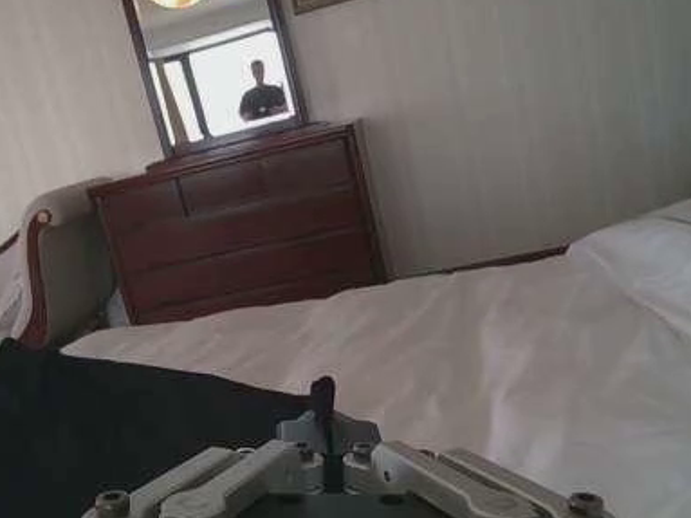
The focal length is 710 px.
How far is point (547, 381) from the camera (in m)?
0.801
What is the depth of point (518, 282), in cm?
122.4
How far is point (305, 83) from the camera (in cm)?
322.2
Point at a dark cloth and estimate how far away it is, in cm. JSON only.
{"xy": [264, 101], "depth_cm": 323.9}
